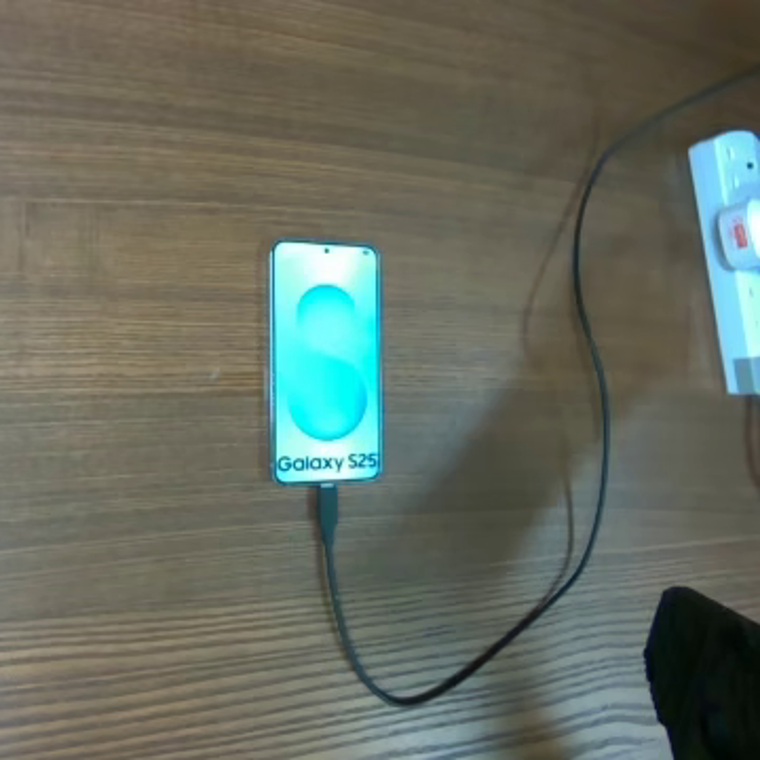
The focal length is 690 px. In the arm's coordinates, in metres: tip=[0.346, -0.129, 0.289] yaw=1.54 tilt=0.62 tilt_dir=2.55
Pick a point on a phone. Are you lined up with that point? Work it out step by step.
Phone: at (324, 273)
Going straight down, the gripper lands at: (124, 469)
Error right in the picture ≈ 0.113 m
Error up in the picture ≈ 0.118 m
Picture right, in the arm's axes = (cos(yaw), sin(yaw)) = (cos(1.54), sin(1.54)) = (0.031, 1.000)
Picture up, in the arm's axes = (-sin(yaw), cos(yaw)) = (-1.000, 0.031)
Move = error right × picture right + error up × picture up = 0.113 × (0.031, 1.000) + 0.118 × (-1.000, 0.031) = (-0.114, 0.117) m
New position = tip + move = (0.346, -0.129) + (-0.114, 0.117) = (0.232, -0.012) m
Distance to move = √((-0.114)² + 0.117²) = 0.163 m
Lined up (within 0.02 m)? 0.163 ≥ 0.02, so no
